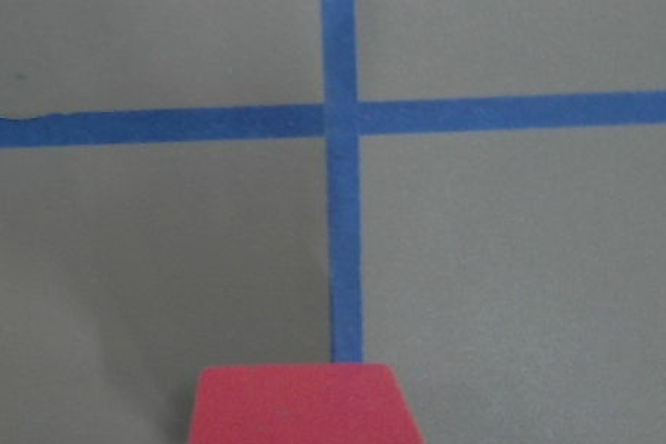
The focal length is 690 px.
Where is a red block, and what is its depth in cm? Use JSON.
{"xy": [333, 424], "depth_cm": 14.9}
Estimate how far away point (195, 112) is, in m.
0.21
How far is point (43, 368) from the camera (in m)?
0.22
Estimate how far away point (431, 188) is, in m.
0.21
